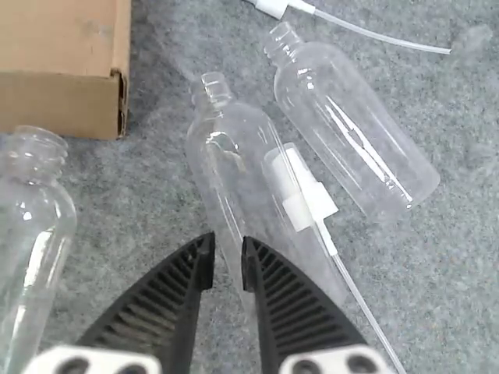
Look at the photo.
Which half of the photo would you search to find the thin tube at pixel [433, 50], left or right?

Right

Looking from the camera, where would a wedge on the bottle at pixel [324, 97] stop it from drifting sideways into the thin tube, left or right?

Right

